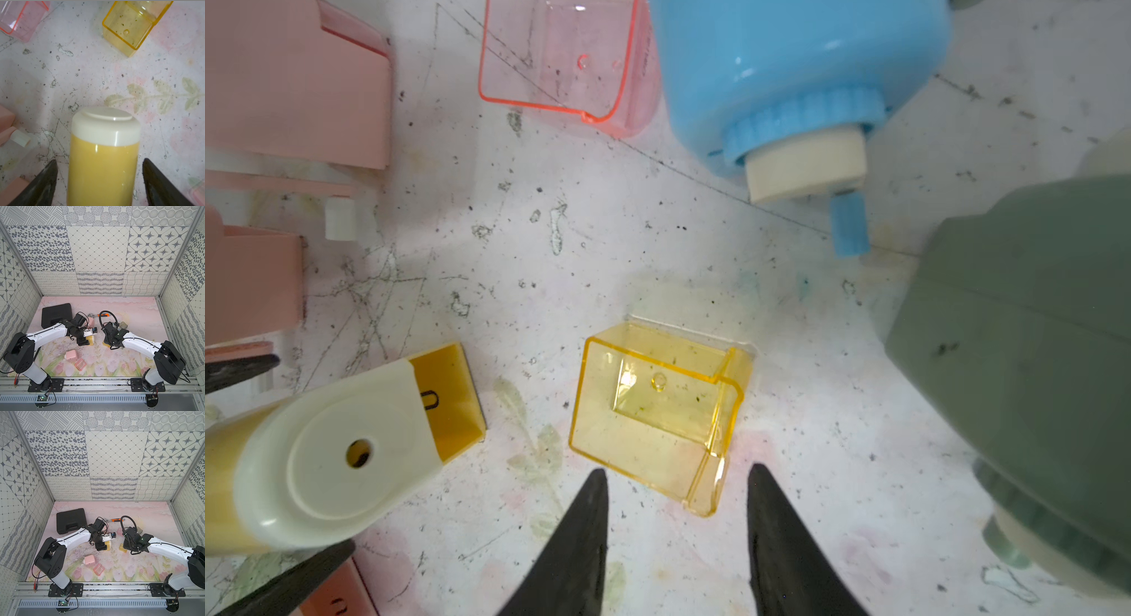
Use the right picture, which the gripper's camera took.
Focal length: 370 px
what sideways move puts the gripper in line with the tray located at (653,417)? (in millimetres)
Left 10 mm
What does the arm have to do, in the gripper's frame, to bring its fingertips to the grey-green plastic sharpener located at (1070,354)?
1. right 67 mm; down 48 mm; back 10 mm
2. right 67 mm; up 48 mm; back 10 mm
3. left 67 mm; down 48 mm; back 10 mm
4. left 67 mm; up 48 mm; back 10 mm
2
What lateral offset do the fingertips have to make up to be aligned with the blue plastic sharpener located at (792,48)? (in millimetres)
Right 19 mm
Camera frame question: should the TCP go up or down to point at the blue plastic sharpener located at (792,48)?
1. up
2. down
1
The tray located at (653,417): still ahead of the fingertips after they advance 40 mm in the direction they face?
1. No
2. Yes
2
